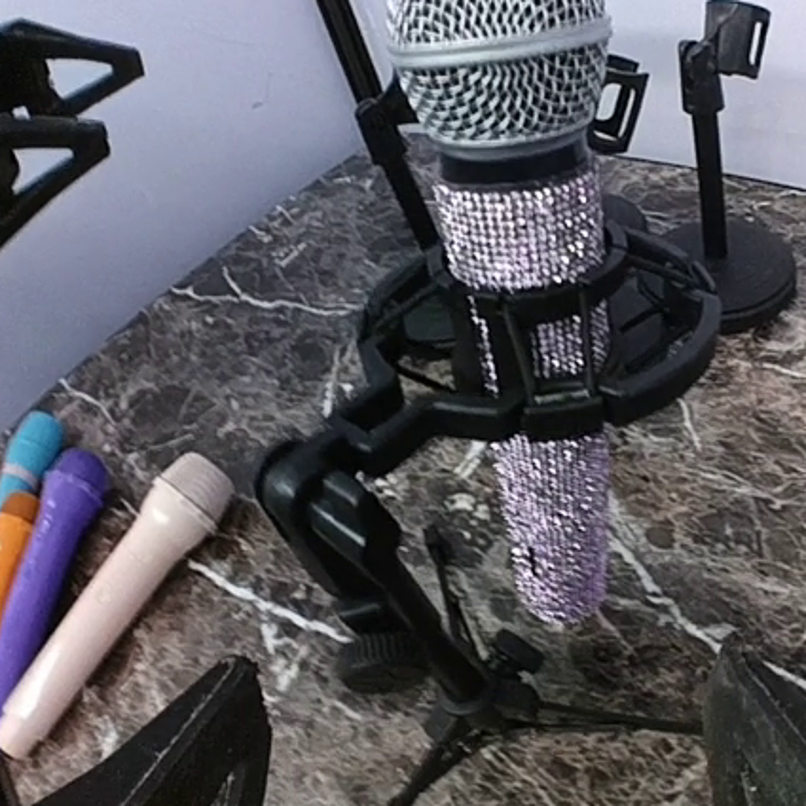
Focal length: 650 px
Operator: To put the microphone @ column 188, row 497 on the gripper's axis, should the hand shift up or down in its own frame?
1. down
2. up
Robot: 1.
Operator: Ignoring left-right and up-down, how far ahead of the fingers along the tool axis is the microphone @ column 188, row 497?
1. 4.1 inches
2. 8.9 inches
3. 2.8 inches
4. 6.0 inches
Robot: 2.
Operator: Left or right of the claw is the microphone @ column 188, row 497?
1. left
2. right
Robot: 1.
